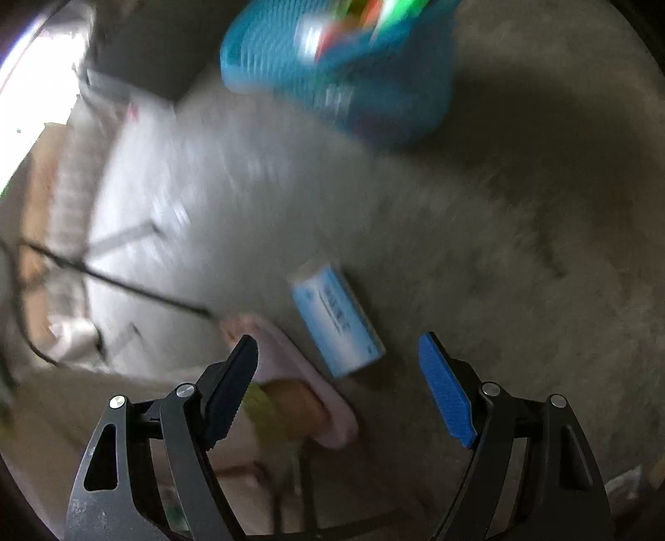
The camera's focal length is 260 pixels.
How much farther off is the spot at (x=522, y=135) than the spot at (x=382, y=66)?
=> approximately 7.8 centimetres
Let me know the depth of the pink slipper at (x=289, y=359).
=> approximately 31.3 centimetres
camera to the spot at (x=513, y=88) distance pls
=> approximately 22.4 centimetres
is the spot at (x=515, y=266) behind the spot at (x=301, y=143) depth-wise
Answer yes or no.
=> no
